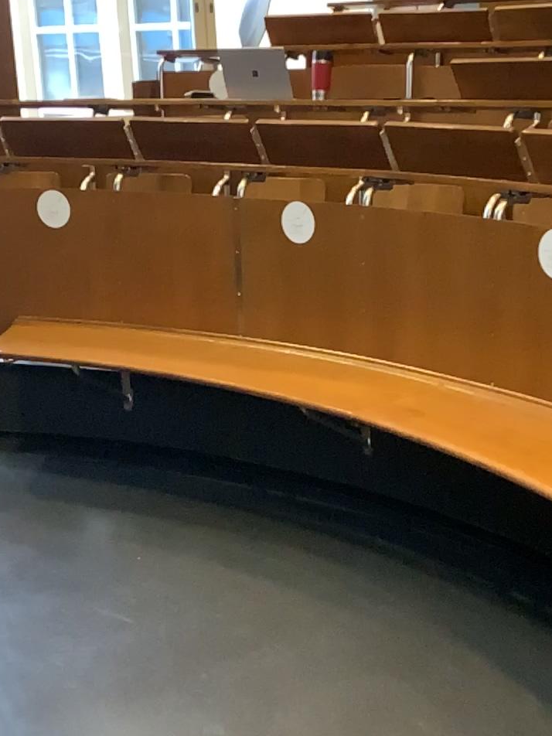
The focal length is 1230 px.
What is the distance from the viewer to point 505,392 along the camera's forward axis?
3515 mm

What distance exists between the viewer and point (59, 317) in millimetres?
4733

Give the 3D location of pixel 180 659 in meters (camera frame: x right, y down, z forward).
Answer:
(-0.23, 0.72, 3.13)

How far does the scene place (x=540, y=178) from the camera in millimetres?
3486

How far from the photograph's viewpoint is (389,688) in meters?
2.93

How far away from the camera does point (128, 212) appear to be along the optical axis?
14.8ft

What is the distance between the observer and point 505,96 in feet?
14.7

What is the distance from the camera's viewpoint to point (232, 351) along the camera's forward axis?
410cm

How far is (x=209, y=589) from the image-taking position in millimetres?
3521

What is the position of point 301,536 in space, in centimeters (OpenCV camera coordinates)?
(8, 52, 385)

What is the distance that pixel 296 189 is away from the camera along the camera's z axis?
13.4ft

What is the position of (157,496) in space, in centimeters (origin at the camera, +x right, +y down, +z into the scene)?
(-40, 43, 423)
